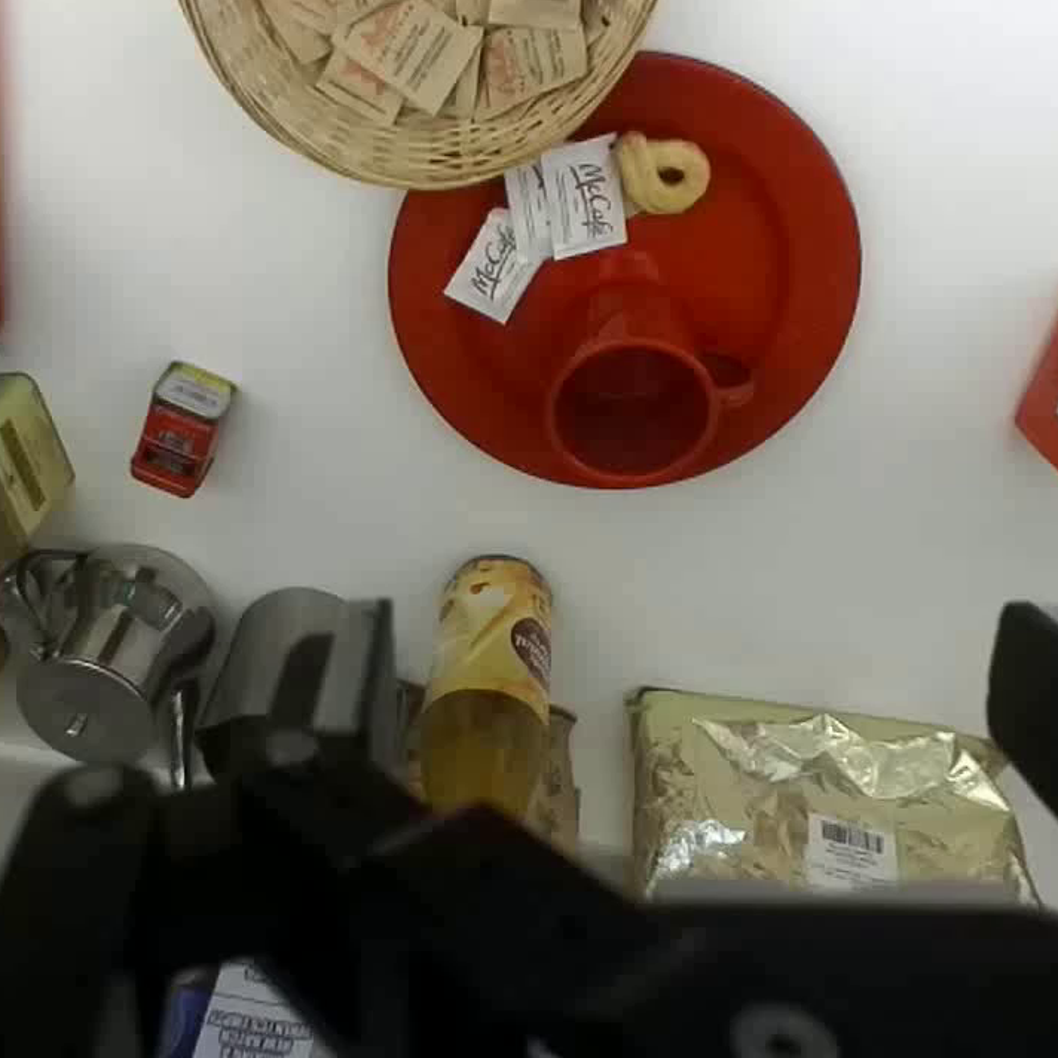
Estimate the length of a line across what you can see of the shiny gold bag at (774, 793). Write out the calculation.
Real size: about 26.0 cm
Edge pixels: (632, 789), (1011, 801)
Size in the image = sqrt((1011 - 632)^2 + (801 - 789)^2) = 379 px
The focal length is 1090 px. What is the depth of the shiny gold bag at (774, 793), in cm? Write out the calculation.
Depth = focal length * real size / size in the image = 1090 * 26.0 / 379 = 74.8 cm
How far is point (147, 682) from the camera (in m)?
0.718
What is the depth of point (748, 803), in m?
0.746
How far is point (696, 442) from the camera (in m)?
0.597
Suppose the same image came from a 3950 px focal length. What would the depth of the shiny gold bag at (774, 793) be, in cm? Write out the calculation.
Depth = focal length * real size / size in the image = 3950 * 26.0 / 379 = 271.0 cm
